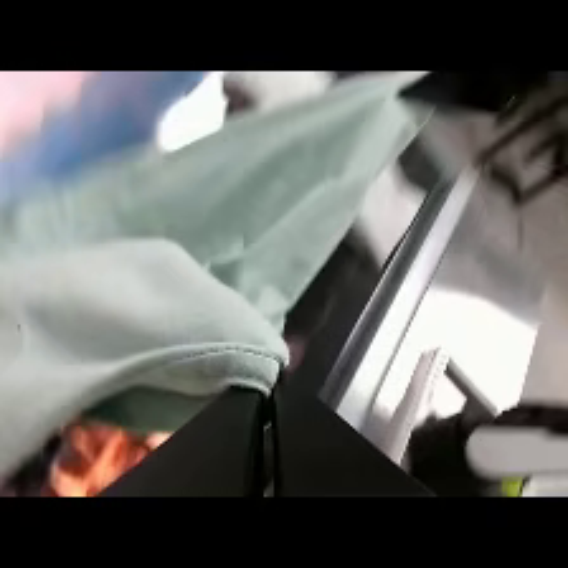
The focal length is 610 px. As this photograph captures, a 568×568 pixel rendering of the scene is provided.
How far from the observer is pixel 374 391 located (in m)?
0.79

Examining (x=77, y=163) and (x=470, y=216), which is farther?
(x=470, y=216)

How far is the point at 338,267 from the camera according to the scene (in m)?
0.84

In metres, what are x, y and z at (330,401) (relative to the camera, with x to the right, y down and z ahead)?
(0.082, 0.134, 0.752)

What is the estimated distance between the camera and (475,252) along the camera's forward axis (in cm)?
102.2

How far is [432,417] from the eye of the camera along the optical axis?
786mm

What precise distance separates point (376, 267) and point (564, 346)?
466mm

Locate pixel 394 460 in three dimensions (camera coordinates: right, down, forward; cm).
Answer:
(15.9, 20.4, 74.6)

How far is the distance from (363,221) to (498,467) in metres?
0.35

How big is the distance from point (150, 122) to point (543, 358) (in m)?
0.77

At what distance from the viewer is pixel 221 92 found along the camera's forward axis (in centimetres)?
82.0

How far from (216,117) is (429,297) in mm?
408

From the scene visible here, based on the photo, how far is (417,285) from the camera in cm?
90.1

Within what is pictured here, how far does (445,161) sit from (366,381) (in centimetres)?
48.9

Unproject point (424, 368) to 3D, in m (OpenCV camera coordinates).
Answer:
(0.225, 0.106, 0.857)

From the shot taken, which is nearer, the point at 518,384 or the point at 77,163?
the point at 77,163

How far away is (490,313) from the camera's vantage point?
995 mm

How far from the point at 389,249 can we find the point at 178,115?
0.34 metres

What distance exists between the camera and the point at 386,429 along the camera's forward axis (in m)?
0.78

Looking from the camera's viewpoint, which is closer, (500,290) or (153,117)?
(153,117)

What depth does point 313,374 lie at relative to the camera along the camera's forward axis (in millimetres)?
759
